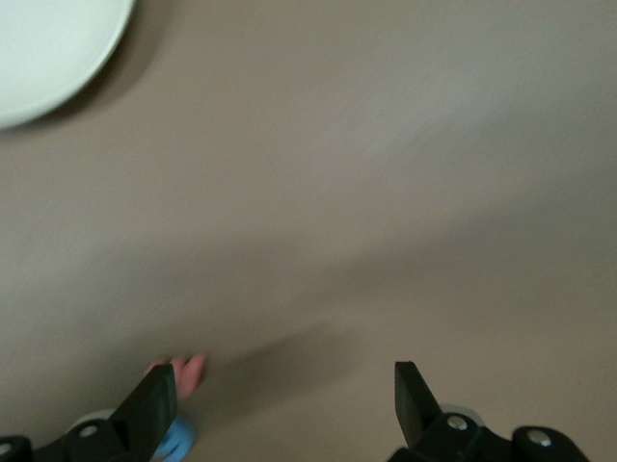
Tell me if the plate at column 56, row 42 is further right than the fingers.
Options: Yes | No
No
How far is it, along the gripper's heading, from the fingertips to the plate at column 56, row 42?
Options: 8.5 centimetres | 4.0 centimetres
8.5 centimetres
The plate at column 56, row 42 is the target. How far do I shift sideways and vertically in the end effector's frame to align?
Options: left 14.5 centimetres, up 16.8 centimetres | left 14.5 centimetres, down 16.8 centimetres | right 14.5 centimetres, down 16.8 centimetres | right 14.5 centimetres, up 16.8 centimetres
left 14.5 centimetres, up 16.8 centimetres
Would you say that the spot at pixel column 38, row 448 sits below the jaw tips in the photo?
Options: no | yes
yes
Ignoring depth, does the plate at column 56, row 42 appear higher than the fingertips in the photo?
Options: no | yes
yes
